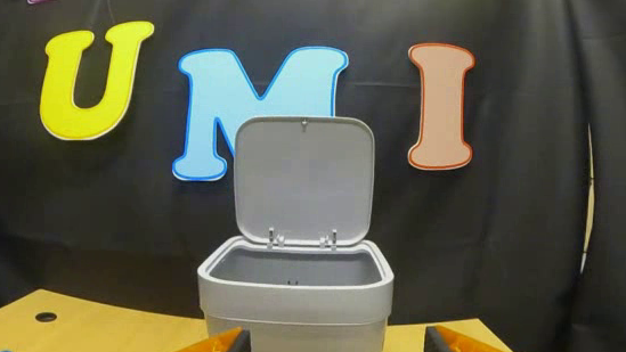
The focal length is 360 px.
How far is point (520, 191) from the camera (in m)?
0.75
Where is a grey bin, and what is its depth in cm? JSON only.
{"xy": [298, 275], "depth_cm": 49.4}
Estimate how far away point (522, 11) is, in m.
0.70
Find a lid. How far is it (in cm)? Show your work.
Position in the image: (303, 155)
Endpoints: (233, 181), (372, 181)
Span in pixels = 372 - 233 = 139 px
True span ≈ 18.7 cm
Depth = focal length × true span / span in pixels = 360 × 18.7 / 139 = 48.4 cm
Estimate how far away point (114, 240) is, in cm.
68.1
